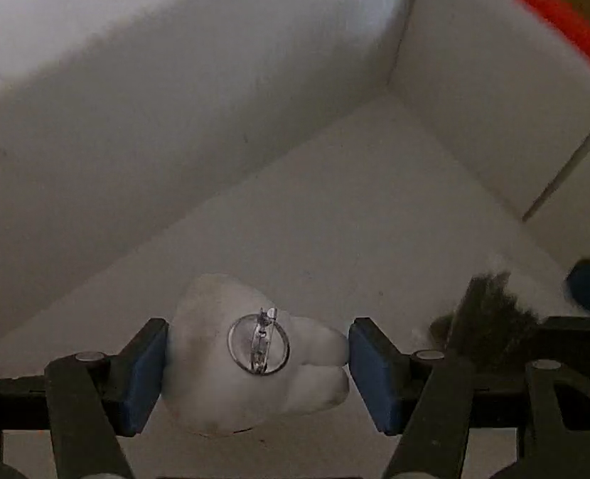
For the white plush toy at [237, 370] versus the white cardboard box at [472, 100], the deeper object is the white cardboard box.
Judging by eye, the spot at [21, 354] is 194mm from the camera.
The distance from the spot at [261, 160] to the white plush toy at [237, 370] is 131mm.
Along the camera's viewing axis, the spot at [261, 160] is 244mm out.
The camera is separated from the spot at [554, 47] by 176mm.
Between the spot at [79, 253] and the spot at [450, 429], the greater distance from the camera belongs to the spot at [79, 253].
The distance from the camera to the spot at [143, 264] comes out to 218mm.
